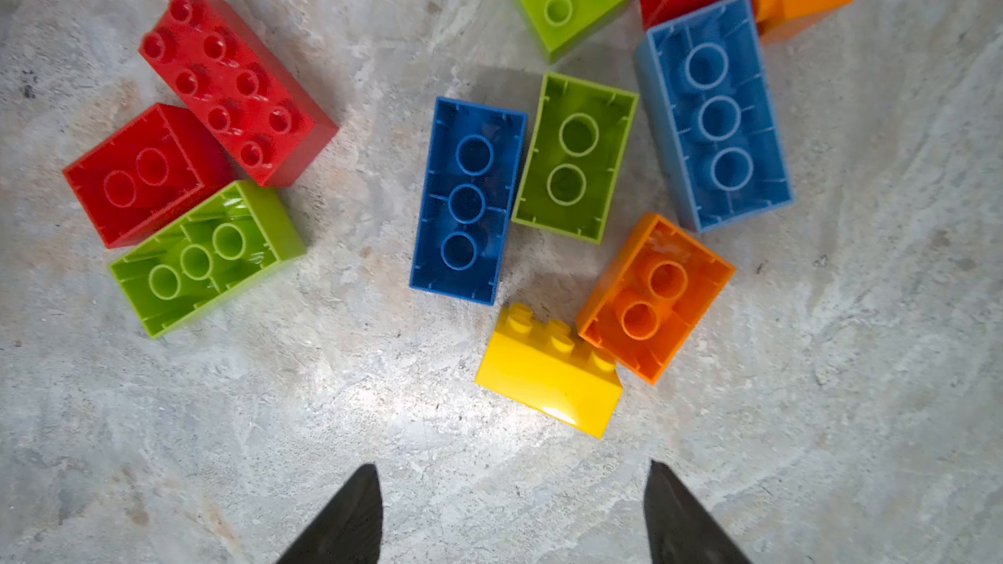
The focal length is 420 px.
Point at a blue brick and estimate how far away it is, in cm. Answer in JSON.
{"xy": [700, 62], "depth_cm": 13.8}
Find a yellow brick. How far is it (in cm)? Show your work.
Position in the image: (543, 367)
Edge pixels: (490, 340), (619, 397)
Apparent size = √((619 - 490)² + (397 - 340)²) = 141 px
Real size ≈ 4.7 cm
Depth = focal length · real size / apparent size = 420 · 4.7 / 141 = 14.0 cm
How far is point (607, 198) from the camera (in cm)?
14.1
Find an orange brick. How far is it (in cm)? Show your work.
Position in the image: (663, 279)
Edge pixels: (612, 354), (692, 238)
Apparent size = √((692 - 612)² + (354 - 238)²) = 141 px
Real size ≈ 4.8 cm
Depth = focal length · real size / apparent size = 420 · 4.8 / 141 = 14.3 cm
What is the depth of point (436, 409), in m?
0.182
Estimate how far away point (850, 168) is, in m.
0.155
